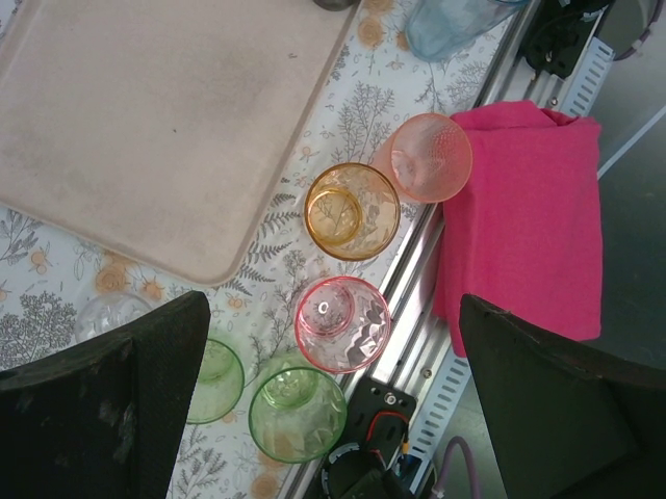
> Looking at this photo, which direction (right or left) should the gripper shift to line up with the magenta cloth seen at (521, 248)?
right
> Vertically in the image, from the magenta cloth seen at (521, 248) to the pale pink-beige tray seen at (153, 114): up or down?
up
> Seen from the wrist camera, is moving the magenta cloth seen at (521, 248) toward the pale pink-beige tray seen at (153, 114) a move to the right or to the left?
left
